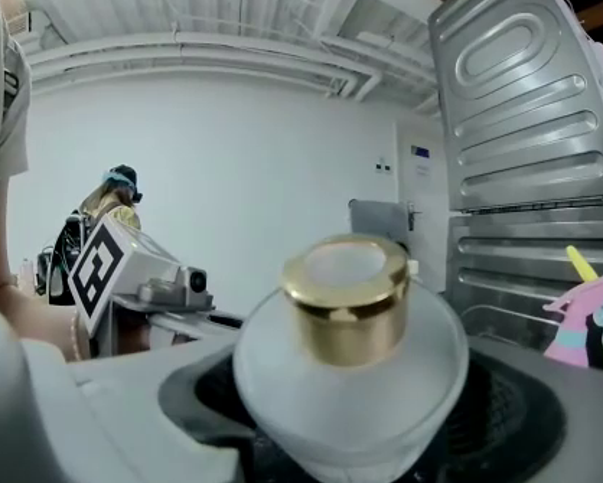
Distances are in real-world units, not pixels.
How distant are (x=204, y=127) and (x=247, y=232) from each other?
996 mm

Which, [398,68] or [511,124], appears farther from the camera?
[398,68]

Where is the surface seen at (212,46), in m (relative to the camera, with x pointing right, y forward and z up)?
(-0.820, 1.399, 1.535)

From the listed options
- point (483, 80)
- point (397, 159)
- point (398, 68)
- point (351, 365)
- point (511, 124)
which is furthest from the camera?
point (397, 159)

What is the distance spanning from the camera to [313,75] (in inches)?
71.29

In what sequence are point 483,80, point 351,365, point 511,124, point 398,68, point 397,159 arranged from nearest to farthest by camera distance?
point 351,365, point 511,124, point 483,80, point 398,68, point 397,159

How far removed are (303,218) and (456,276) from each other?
1.496m

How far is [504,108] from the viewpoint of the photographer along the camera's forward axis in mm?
346

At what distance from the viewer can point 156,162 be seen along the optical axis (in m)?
1.695

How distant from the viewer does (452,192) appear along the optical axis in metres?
0.566

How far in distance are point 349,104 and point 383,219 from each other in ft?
4.262

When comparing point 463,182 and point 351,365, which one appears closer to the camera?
point 351,365

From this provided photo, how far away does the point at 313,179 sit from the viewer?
1.962 m

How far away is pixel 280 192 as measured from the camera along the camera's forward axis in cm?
190.9

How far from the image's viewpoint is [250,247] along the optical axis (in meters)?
1.874

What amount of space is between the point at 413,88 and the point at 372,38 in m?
1.072

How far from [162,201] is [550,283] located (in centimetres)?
226.2

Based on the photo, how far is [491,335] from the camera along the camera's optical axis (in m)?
0.435

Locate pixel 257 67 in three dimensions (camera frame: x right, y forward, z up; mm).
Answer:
(-478, 1667, 1549)

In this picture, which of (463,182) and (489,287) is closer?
(489,287)

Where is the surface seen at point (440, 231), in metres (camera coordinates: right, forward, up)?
(1.681, 2.292, 0.104)

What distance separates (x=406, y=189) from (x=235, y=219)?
5.834 ft

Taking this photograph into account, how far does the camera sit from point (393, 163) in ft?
7.017
